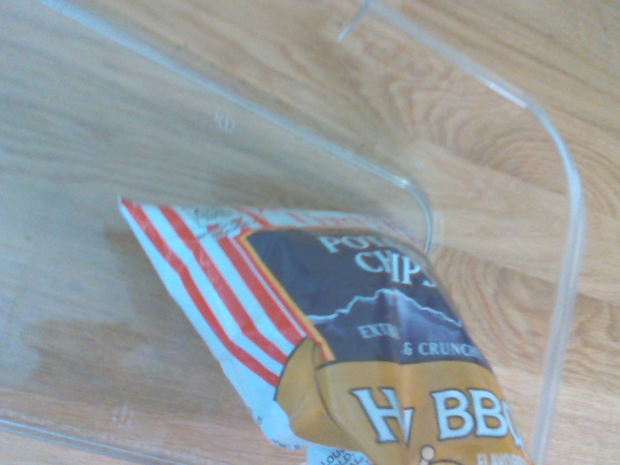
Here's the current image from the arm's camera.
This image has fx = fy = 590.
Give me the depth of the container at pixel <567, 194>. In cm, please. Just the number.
36.6
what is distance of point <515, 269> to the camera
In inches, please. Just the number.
13.4
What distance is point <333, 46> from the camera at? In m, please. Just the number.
0.307
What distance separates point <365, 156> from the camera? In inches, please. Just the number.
12.1
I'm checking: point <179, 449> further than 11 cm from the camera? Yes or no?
yes
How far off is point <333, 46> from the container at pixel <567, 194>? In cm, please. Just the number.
17.4
